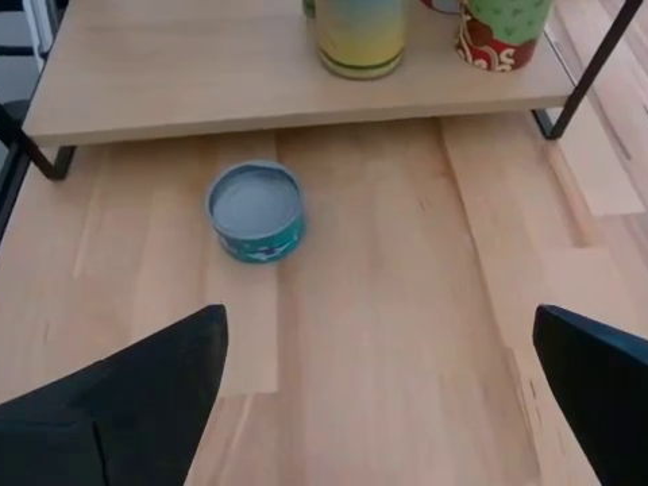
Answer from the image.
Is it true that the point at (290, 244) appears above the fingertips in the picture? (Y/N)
Y
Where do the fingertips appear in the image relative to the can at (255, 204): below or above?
below
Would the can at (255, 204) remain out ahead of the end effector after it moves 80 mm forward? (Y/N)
Y
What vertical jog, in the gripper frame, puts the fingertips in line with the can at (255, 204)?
down 20 mm
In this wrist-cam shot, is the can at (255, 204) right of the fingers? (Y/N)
N
